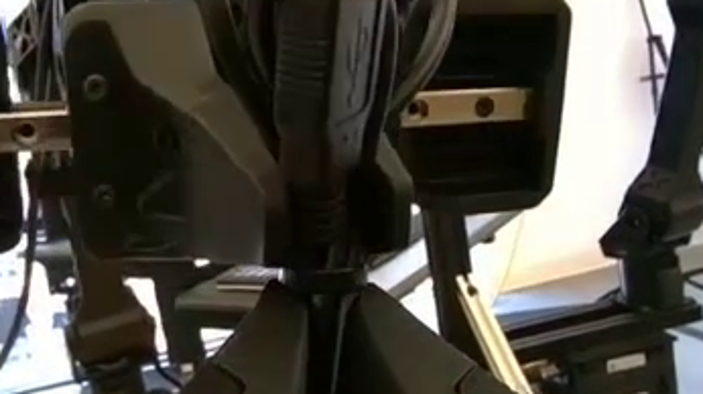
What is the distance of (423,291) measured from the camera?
848 millimetres

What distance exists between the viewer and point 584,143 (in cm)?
341.3

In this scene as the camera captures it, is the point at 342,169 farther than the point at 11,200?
No

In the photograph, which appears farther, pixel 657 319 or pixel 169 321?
pixel 169 321

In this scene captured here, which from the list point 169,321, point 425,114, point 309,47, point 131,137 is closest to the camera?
point 309,47

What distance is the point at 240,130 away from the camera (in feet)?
0.359

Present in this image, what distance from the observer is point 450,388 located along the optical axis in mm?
71

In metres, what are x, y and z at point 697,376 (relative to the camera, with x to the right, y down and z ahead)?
(1.224, 0.645, 2.545)

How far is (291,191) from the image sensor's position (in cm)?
9.9

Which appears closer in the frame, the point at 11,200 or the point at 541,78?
the point at 11,200

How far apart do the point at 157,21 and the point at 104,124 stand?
0.084ft

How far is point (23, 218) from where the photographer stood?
163 millimetres

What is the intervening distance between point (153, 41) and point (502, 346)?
59.4cm

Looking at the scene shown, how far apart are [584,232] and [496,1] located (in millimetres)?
3475

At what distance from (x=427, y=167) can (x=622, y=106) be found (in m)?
3.560

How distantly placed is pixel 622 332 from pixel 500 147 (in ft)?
2.080

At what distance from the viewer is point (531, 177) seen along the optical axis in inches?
7.83

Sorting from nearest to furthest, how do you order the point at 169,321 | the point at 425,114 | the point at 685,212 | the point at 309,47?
the point at 309,47 < the point at 425,114 < the point at 685,212 < the point at 169,321

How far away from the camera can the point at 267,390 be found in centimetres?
6.8

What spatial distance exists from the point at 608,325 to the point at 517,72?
639 mm

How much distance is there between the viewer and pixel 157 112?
0.131 metres

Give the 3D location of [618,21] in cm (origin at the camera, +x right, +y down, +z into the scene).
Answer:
(127.3, -85.2, 338.7)

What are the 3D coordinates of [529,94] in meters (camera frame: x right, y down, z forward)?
(0.049, -0.029, 0.194)
